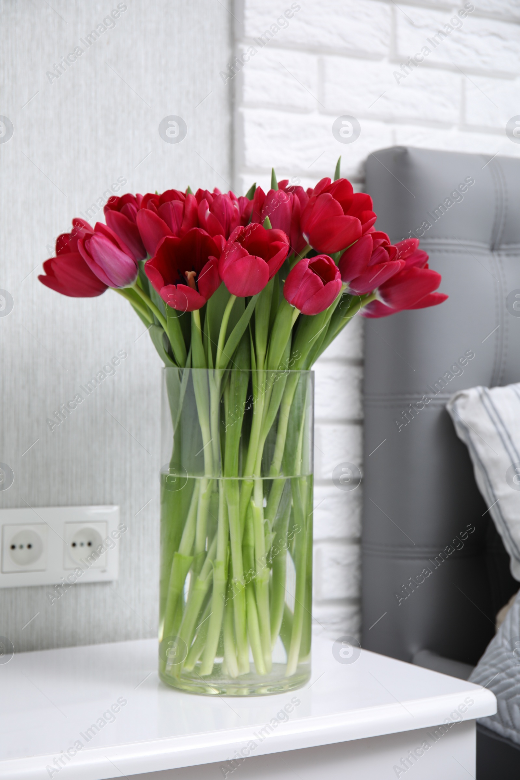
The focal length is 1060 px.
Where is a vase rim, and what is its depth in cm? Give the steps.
Pixel: (237, 369)
Edge pixels: (161, 369), (313, 370)
Size in the image = √((313 - 161)² + (370 - 369)²) = 152 px
True size ≈ 11.6 cm
Depth = focal length · true size / size in the image = 1060 · 11.6 / 152 = 80.9 cm
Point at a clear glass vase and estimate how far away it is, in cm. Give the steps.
Pixel: (236, 529)
Edge pixels: (234, 693), (239, 370)
Size in the image = √((239 - 234)² + (693 - 370)²) = 323 px
True size ≈ 24.6 cm
Depth = focal length · true size / size in the image = 1060 · 24.6 / 323 = 80.7 cm
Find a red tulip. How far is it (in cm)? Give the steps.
Pixel: (407, 284)
Edge pixels: (382, 316), (427, 255)
Size in the image = √((427 - 382)² + (316 - 255)²) = 76 px
True size ≈ 5.9 cm
Depth = focal length · true size / size in the image = 1060 · 5.9 / 76 = 82.3 cm
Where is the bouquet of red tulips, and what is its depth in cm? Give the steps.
Pixel: (241, 395)
Edge pixels: (230, 691), (253, 188)
Size in the image = √((253 - 230)² + (691 - 188)²) = 504 px
True size ≈ 38.2 cm
Depth = focal length · true size / size in the image = 1060 · 38.2 / 504 = 80.3 cm
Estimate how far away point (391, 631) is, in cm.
104.9
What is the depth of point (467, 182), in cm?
106.6
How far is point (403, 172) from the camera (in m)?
1.054
